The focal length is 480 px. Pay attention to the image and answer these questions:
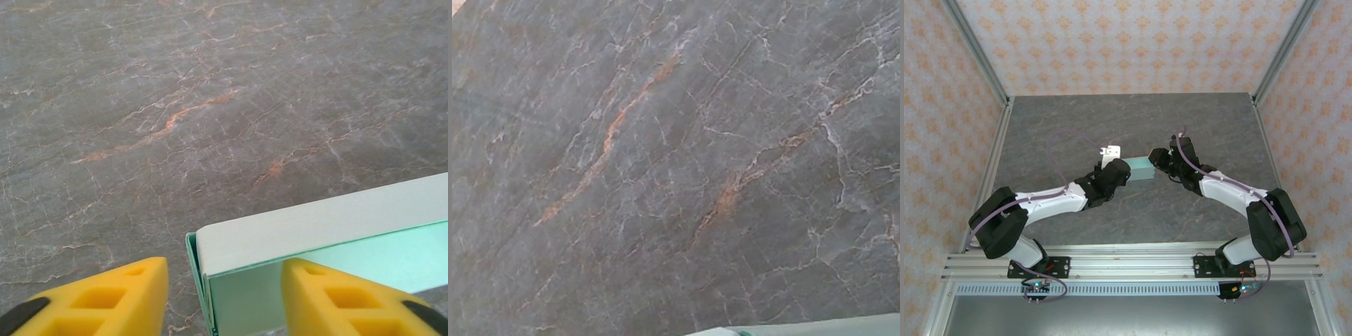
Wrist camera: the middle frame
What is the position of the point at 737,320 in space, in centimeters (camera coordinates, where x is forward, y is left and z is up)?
(22.4, -2.9, -7.3)

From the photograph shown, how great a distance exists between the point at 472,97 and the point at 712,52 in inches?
13.16

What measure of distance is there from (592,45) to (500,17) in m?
0.191

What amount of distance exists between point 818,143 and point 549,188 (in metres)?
0.221

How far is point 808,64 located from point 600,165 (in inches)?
6.15

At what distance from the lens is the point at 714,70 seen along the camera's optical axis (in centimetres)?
27.2

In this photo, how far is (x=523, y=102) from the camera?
42.6 cm

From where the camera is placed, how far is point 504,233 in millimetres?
402

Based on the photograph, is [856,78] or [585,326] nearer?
[856,78]

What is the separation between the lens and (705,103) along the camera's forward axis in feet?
0.889

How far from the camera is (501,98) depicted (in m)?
0.461

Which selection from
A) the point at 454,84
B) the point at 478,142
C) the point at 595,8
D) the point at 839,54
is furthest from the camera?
the point at 454,84

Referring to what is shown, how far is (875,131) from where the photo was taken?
199mm

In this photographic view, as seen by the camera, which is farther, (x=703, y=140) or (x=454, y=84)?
(x=454, y=84)

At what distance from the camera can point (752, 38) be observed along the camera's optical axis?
258 mm

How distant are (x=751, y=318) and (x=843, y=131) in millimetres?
94

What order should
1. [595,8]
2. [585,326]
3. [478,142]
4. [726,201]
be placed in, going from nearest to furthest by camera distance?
[726,201], [585,326], [595,8], [478,142]

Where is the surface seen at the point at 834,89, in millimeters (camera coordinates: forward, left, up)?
(217, -71, 35)

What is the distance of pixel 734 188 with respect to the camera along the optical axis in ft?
0.798

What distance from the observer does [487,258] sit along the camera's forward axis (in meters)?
0.415

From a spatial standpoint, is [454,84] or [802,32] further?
[454,84]

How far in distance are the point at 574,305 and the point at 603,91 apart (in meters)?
0.149

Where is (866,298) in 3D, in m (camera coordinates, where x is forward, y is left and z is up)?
(0.185, -0.075, -0.052)
